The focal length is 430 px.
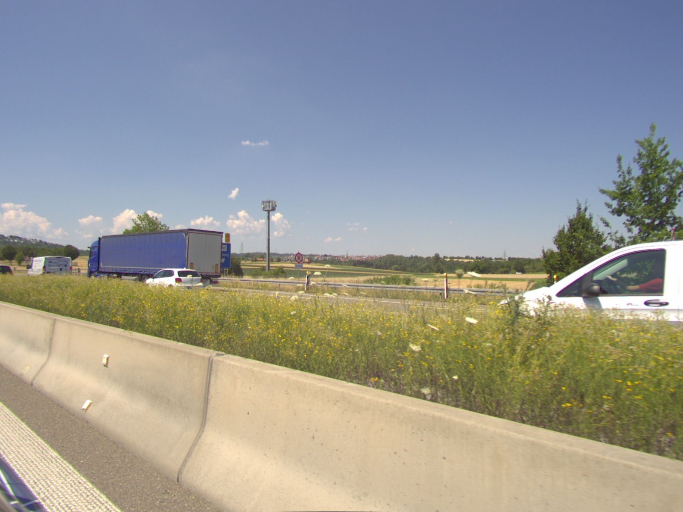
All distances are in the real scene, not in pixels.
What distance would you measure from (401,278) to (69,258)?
83.4 feet

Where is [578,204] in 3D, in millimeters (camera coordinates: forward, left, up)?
(22486, -12333, 2634)

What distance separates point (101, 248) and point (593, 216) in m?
35.1

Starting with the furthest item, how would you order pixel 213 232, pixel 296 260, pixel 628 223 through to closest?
pixel 296 260, pixel 213 232, pixel 628 223

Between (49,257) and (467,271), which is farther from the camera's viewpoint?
(49,257)

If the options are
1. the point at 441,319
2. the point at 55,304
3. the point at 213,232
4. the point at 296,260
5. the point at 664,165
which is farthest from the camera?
the point at 296,260

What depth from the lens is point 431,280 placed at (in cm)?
417

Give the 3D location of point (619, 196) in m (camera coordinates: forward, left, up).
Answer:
(20.32, -13.04, 2.73)

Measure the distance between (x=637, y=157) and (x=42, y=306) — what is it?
22.8 meters

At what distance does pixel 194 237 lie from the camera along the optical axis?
25724 millimetres

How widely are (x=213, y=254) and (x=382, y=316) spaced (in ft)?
51.7

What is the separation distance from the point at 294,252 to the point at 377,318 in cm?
1842

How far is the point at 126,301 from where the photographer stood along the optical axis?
20.0 feet

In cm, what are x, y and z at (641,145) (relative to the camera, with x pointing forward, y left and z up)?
(1966, -1363, 490)

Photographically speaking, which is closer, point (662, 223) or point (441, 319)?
point (441, 319)

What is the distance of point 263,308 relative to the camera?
54.6 ft

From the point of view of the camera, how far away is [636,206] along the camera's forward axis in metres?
20.5

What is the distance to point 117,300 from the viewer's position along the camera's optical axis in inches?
241

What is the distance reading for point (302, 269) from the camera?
31.6 m

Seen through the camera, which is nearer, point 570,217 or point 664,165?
point 664,165

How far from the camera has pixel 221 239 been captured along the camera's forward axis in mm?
26901

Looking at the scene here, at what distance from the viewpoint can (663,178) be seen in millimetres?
19252

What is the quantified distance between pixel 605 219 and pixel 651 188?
233 centimetres
